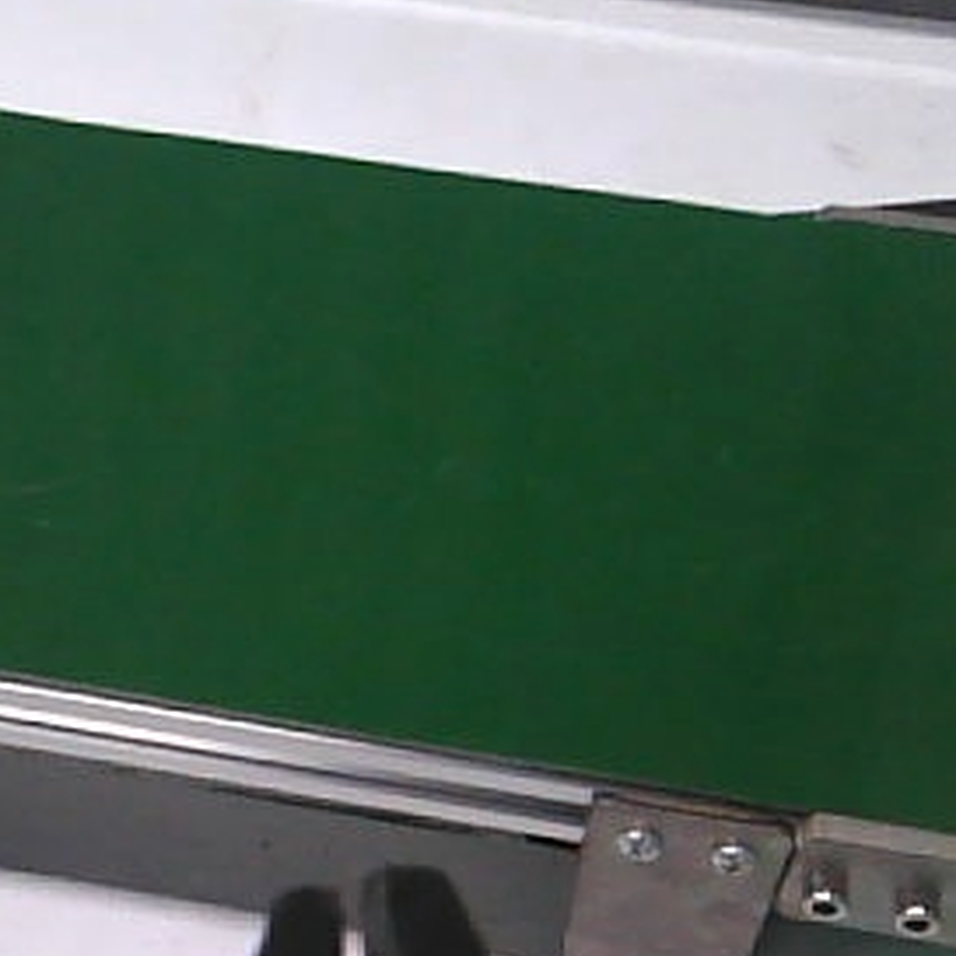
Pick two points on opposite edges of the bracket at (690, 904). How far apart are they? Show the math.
True size ≈ 3.4 cm
Endpoints: (574, 881), (766, 919)
Apparent size = √((766 - 574)² + (919 - 881)²) = 196 px
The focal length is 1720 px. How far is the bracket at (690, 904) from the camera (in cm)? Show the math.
Distance = focal length × true size / apparent size = 1720 × 3.4 / 196 = 29.8 cm
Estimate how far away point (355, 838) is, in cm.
31.4
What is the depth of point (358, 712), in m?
0.30
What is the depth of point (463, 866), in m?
0.32
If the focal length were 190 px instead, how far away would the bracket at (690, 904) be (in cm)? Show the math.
Distance = focal length × true size / apparent size = 190 × 3.4 / 196 = 3.3 cm
